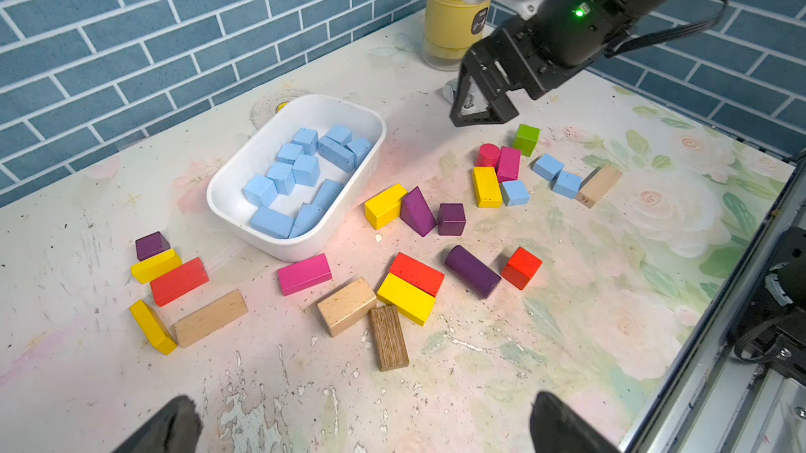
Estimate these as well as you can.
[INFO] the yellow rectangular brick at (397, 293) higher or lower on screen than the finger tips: Higher
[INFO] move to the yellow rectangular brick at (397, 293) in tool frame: Right 4.0 cm, down 16.5 cm, forward 23.3 cm
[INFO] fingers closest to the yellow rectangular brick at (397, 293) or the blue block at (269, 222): The yellow rectangular brick
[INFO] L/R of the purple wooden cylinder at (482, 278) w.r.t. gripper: Right
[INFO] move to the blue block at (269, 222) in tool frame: Left 11.7 cm, down 12.6 cm, forward 31.4 cm
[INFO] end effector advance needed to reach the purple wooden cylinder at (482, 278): 23.6 cm
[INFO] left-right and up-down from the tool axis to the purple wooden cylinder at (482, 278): Right 13.2 cm, down 14.9 cm
